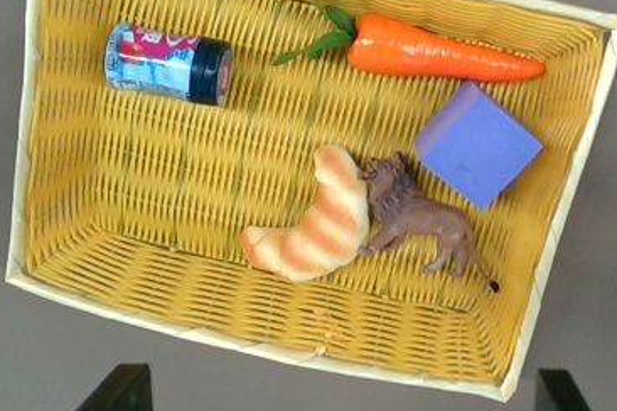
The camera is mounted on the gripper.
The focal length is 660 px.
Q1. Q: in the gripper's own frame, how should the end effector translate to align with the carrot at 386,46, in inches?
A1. right by 0.4, up by 3.7

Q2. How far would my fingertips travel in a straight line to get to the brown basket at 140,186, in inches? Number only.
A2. 15.9

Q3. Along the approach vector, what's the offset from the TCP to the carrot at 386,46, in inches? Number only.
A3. 11.9

